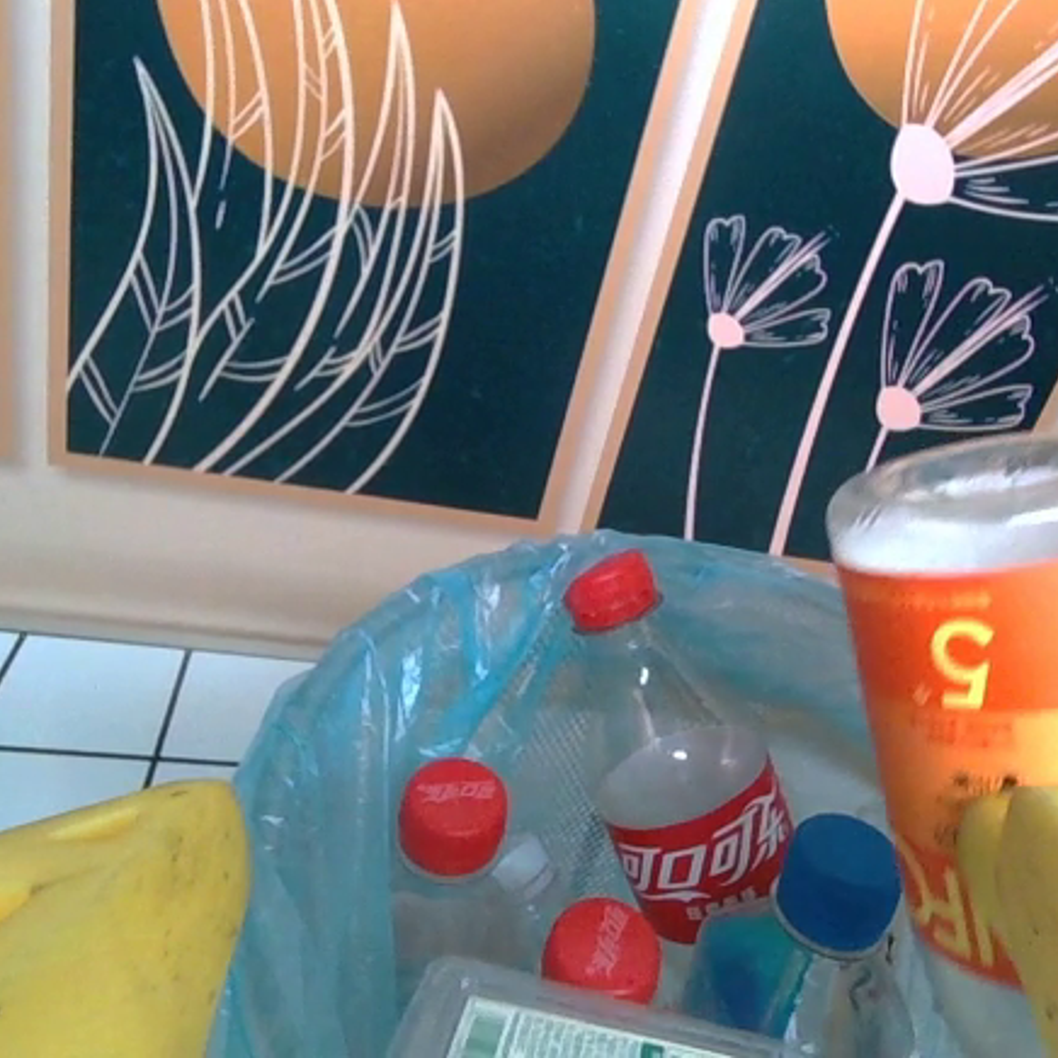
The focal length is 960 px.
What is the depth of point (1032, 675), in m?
0.148
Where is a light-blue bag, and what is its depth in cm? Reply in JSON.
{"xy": [454, 663], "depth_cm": 30.4}
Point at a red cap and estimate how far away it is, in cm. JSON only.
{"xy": [454, 797], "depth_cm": 26.9}
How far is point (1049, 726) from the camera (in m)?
0.149
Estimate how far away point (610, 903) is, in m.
0.253
